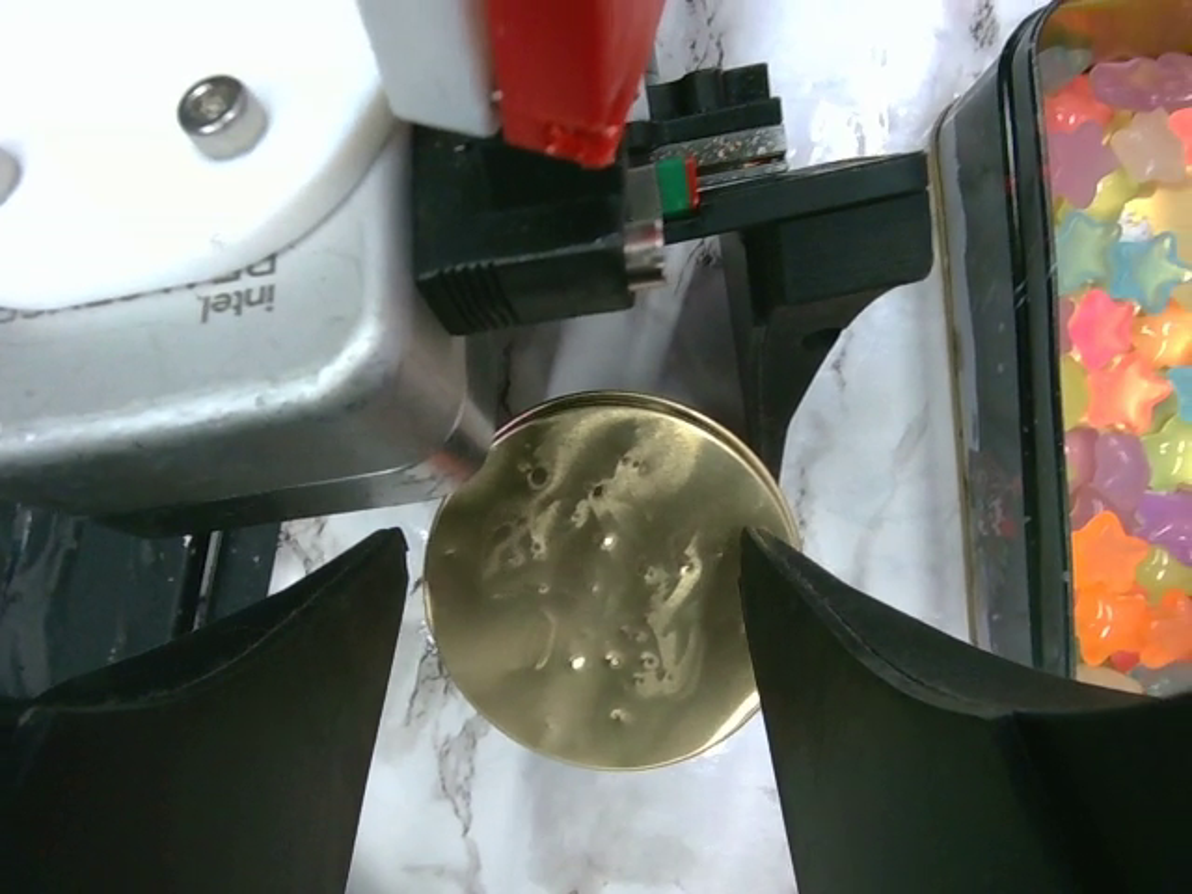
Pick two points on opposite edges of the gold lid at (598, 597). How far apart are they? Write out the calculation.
True size ≈ 8.1 cm
Edges: (560, 758), (647, 398)
Apparent size = √((647 − 560)² + (758 − 398)²) = 370 px
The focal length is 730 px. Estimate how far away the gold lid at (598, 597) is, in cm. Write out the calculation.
Distance from the camera = focal length × true size / apparent size = 730 × 8.1 / 370 = 16.0 cm
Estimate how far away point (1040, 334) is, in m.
0.158
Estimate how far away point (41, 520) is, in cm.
24.4
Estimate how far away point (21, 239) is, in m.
0.048
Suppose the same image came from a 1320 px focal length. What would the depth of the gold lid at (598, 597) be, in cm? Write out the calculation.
Distance from the camera = focal length × true size / apparent size = 1320 × 8.1 / 370 = 28.9 cm
